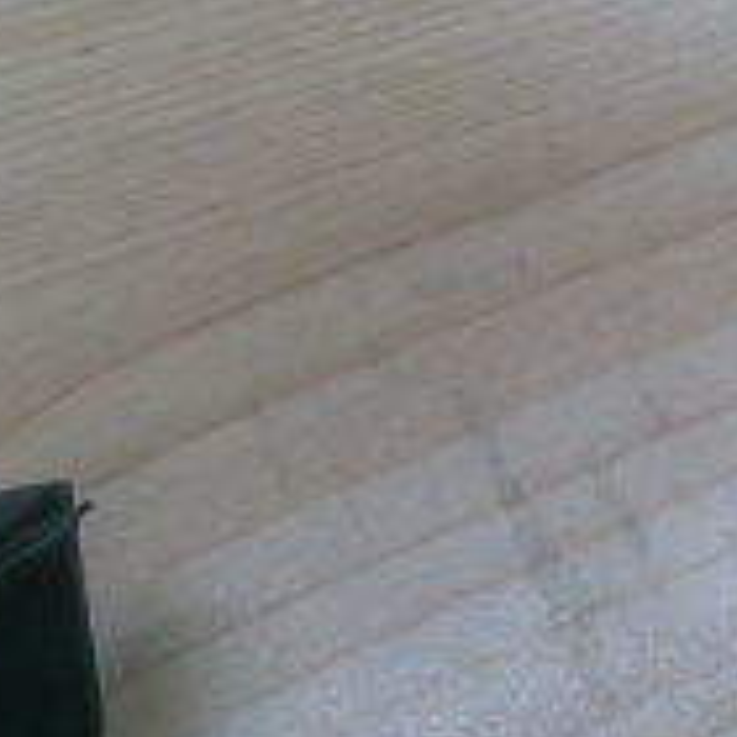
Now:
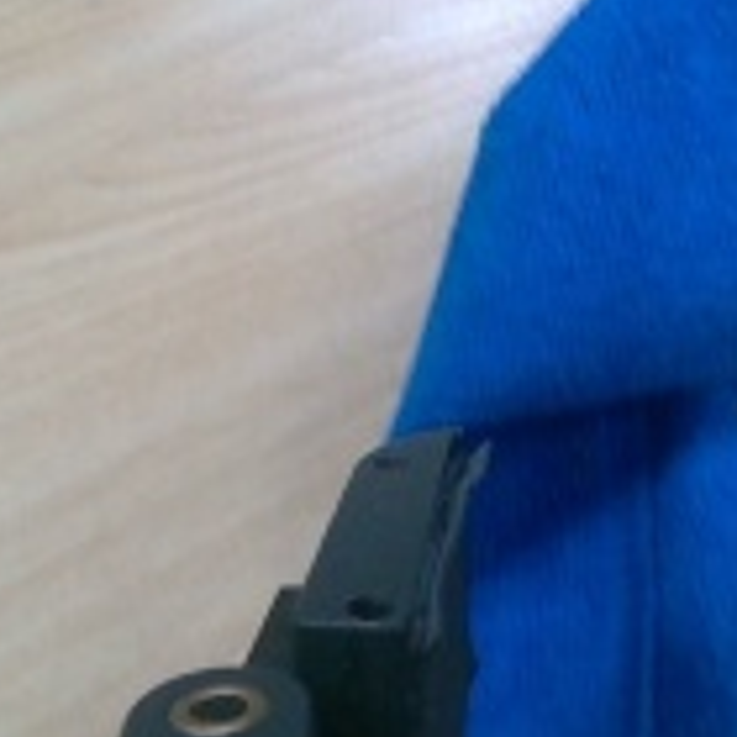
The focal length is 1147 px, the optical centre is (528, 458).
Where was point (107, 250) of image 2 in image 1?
out of view
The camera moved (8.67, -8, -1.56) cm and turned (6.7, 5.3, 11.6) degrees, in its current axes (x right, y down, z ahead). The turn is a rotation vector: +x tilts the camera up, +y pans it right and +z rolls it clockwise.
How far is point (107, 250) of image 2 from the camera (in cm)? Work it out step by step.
In image 1: out of view, so can't triangulate
Depth ≈ 20.7 cm
